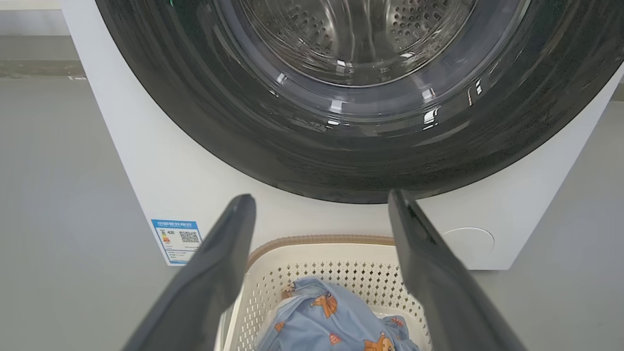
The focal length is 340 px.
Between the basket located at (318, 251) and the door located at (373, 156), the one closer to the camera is the door.
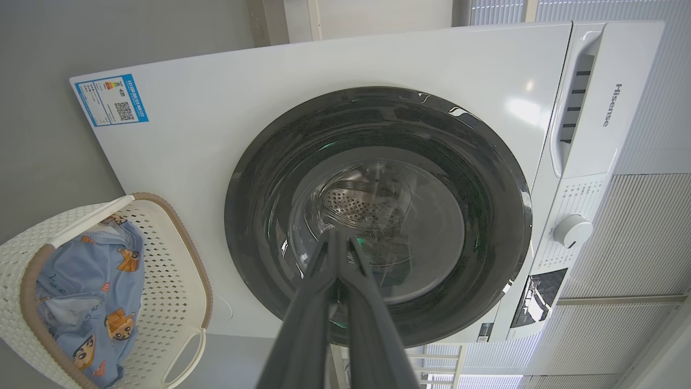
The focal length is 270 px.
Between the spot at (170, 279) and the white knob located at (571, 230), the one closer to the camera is the white knob located at (571, 230).
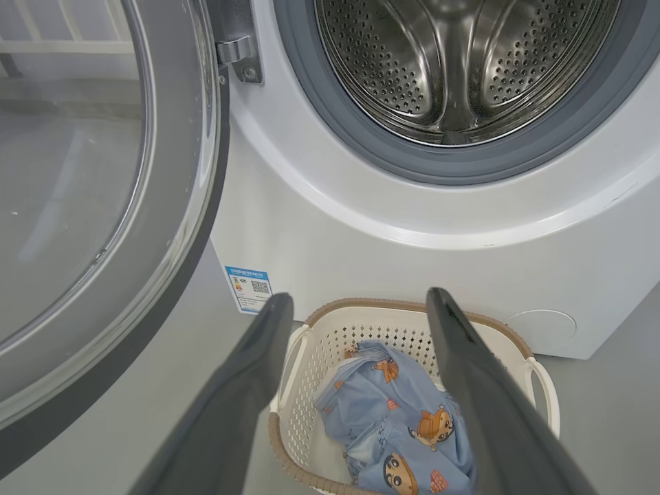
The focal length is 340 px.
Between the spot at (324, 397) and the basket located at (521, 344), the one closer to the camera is the basket located at (521, 344).
